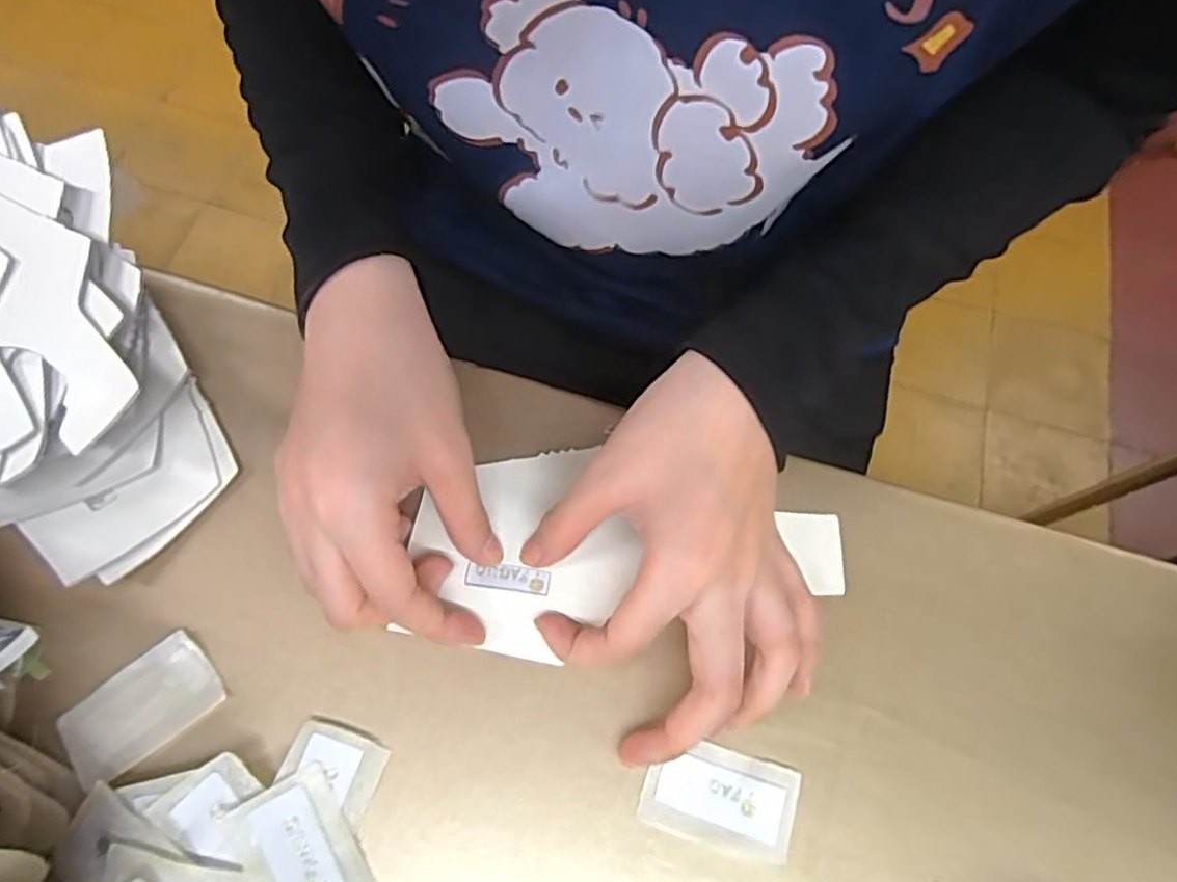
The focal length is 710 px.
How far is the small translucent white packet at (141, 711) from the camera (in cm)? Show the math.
Opposite edges: (69, 760), (210, 660)
Actual span ≈ 6.6 cm
Span in the image = √((210 − 69)² + (760 − 660)²) = 173 px
Distance from the camera = focal length × actual span / span in the image = 710 × 6.6 / 173 = 27.1 cm
